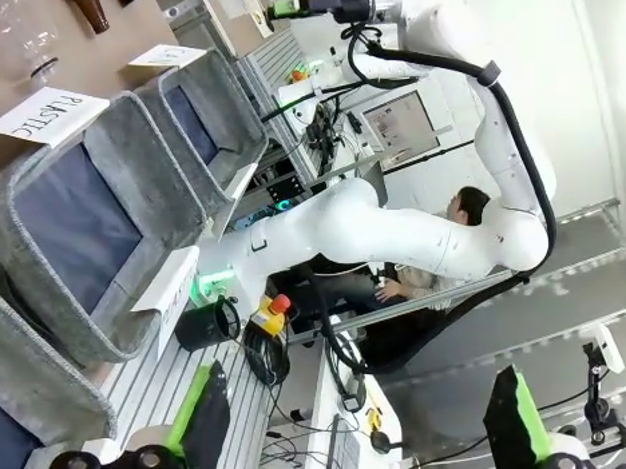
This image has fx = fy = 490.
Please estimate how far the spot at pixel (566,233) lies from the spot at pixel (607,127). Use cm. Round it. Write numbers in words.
ninety-three centimetres

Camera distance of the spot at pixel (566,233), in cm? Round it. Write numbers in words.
three hundred fifty-nine centimetres

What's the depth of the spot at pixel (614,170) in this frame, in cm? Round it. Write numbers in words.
three hundred thirty-two centimetres

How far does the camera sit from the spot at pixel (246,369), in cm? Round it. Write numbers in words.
one hundred seven centimetres

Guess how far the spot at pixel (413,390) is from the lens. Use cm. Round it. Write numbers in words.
three hundred sixteen centimetres

